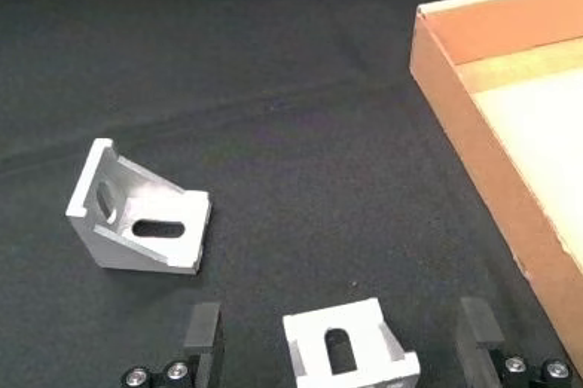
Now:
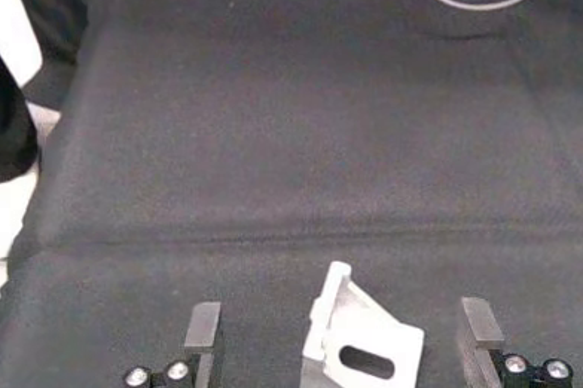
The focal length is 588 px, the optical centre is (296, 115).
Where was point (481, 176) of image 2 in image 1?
[267, 64]
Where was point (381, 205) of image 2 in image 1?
[176, 107]
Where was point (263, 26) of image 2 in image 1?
out of view
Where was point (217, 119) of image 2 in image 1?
[18, 69]
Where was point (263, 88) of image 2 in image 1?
[62, 35]
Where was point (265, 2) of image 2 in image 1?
out of view
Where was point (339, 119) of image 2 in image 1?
[136, 45]
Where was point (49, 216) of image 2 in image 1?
out of view
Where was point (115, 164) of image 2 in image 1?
out of view
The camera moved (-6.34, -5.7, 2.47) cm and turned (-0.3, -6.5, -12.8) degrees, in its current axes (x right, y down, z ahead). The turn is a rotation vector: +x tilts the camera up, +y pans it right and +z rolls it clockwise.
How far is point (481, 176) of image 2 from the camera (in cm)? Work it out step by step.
Same point in image 1: (267, 64)
Lens distortion: small
Corrected for the turn = (267, 64) rotated by (0.3, 6.5, 12.8) degrees = (346, 63)
Shift in x = 346 - 481 = -135 px
Pixels from centre = 346 - 296 = 50 px
Depth = (focal length * move right - pixels from centre * move ahead) / shift = (588 * (-6.34) - 50 * 2.47) / (-135) = (-3727.92 - 123.5) / (-135) = -3851.42 / (-135) = 28.5 cm
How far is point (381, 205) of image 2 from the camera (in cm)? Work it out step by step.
Same point in image 1: (176, 107)
Lens distortion: small
Corrected for the turn = (176, 107) rotated by (0.3, 6.5, 12.8) degrees = (249, 85)
Shift in x = 249 - 381 = -132 px
Pixels from centre = 249 - 296 = -47 px
Depth = (focal length * move right - pixels from centre * move ahead) / shift = (588 * (-6.34) - (-47) * 2.47) / (-132) = (-3727.92 - (-116.09)) / (-132) = -3611.83 / (-132) = 27.4 cm
